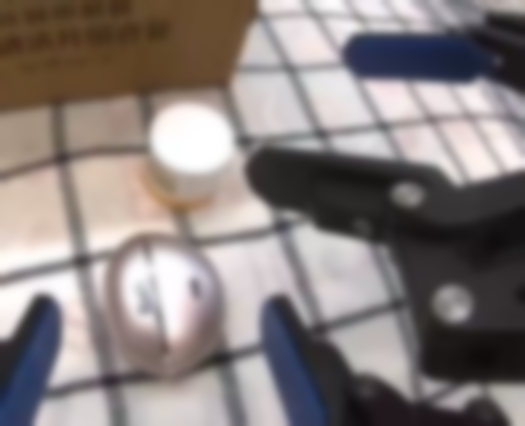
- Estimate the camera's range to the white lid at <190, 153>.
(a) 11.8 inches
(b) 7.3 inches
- (b) 7.3 inches
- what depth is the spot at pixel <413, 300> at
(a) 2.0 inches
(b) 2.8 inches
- (b) 2.8 inches
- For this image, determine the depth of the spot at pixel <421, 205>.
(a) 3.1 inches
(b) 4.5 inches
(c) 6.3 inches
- (a) 3.1 inches
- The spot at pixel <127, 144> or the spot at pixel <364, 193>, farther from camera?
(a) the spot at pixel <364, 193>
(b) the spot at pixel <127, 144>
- (b) the spot at pixel <127, 144>
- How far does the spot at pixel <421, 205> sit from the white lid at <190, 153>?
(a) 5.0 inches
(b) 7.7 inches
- (a) 5.0 inches
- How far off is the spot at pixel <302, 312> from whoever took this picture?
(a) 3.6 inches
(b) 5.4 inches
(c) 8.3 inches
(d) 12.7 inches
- (c) 8.3 inches
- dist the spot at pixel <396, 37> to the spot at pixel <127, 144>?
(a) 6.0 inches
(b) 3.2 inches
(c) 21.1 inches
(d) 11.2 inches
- (a) 6.0 inches
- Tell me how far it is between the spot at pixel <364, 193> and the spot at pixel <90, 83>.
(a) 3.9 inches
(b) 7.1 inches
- (b) 7.1 inches
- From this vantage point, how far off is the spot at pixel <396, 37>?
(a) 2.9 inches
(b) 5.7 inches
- (b) 5.7 inches
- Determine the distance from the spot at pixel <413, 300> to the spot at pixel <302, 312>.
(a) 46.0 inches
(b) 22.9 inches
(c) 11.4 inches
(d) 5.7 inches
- (d) 5.7 inches
